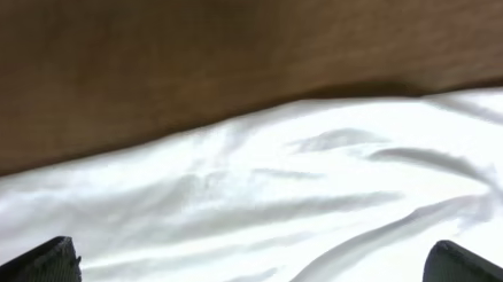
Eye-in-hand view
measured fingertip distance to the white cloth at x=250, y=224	100 millimeters
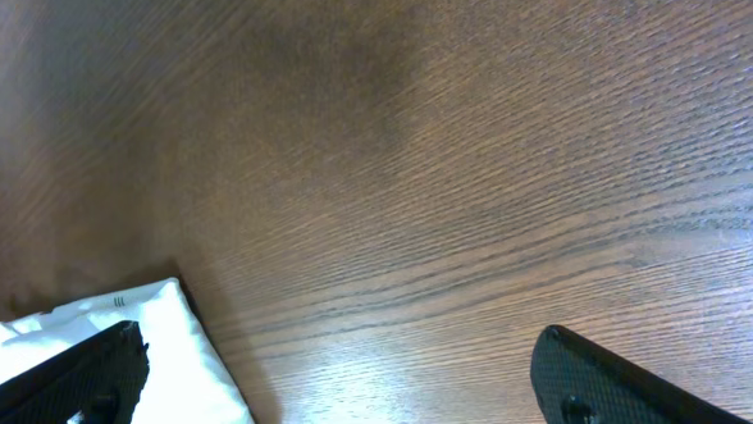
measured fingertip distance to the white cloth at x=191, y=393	267 millimeters
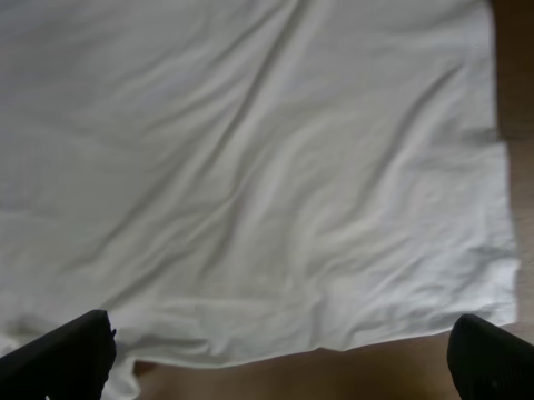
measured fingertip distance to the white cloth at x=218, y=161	276 millimeters
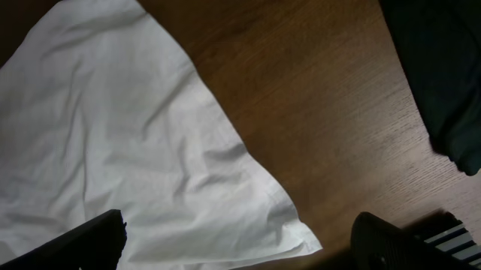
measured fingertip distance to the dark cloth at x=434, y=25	283 millimeters
